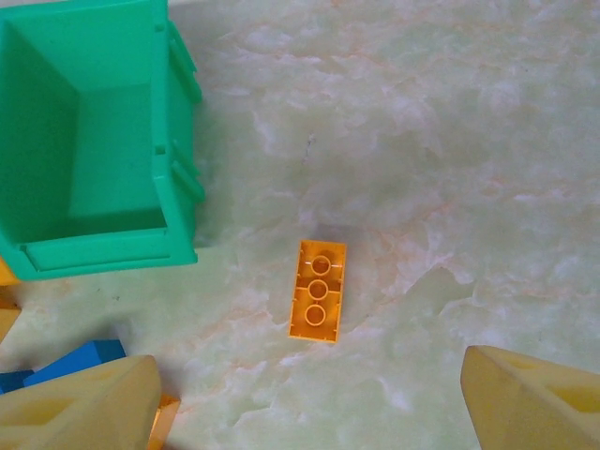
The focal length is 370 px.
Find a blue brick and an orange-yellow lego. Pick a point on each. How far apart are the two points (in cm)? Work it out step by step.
Blue brick: pixel (97, 352), depth ≈ 22.6 cm
Orange-yellow lego: pixel (315, 314), depth ≈ 23.6 cm
Difference in the image plane ≈ 13.8 cm
Depth difference = 23.6 - 22.6 = 1.0 cm
Distance = √(difference in the image plane² + depth difference²) = √(13.8² + 1.0²) = 13.8 cm
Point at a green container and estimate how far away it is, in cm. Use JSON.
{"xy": [100, 189], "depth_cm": 28.8}
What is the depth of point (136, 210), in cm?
28.2
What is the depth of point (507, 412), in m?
0.074
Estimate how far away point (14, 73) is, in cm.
24.6
